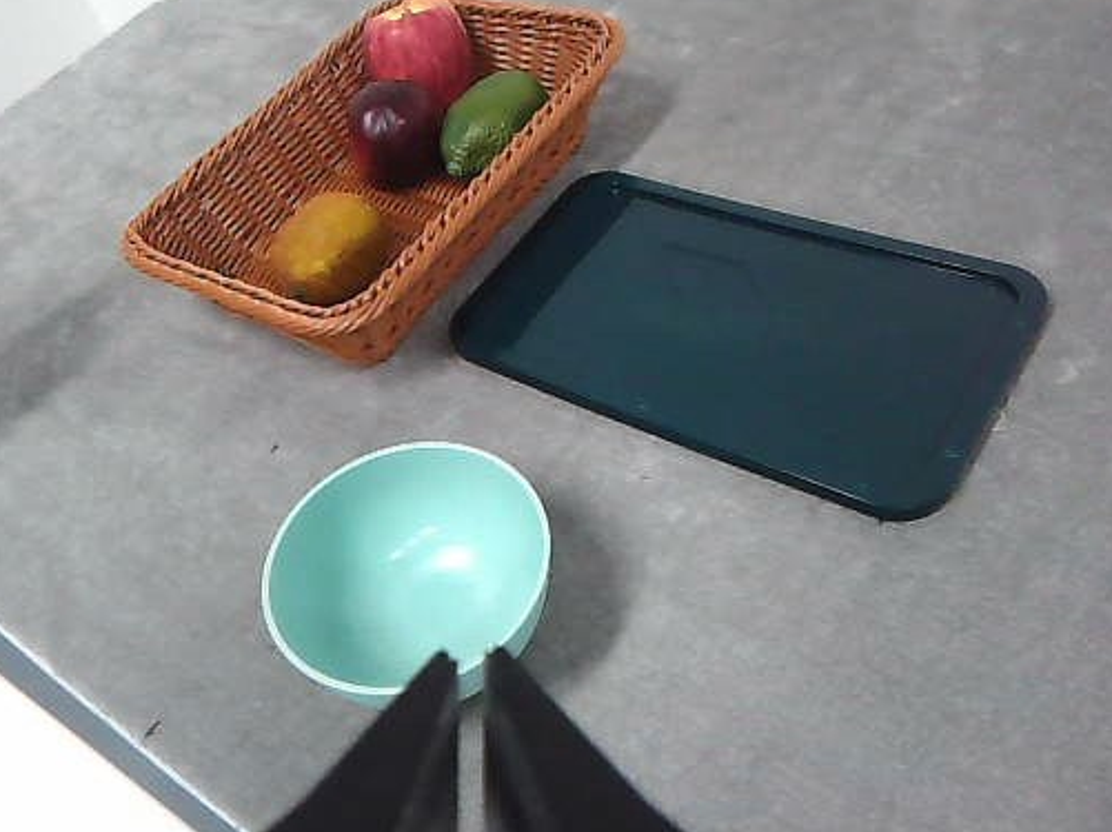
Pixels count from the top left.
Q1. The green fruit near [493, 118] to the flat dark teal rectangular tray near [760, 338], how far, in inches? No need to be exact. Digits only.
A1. 8

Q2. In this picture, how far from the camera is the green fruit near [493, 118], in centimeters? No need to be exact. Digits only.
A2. 58

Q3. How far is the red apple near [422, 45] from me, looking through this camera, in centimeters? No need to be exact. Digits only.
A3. 62

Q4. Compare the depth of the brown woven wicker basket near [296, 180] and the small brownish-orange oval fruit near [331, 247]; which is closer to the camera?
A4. small brownish-orange oval fruit

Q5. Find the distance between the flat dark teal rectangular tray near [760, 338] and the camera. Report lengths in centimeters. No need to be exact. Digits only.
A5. 50

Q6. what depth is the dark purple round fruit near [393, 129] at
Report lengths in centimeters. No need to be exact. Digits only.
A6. 60

